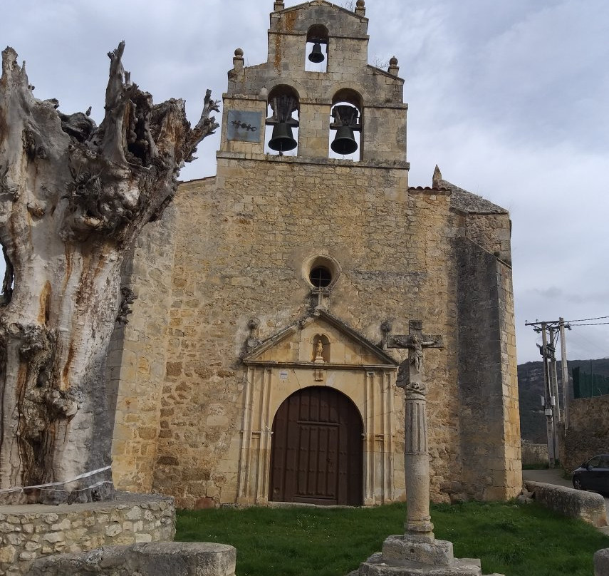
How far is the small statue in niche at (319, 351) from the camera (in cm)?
968.0
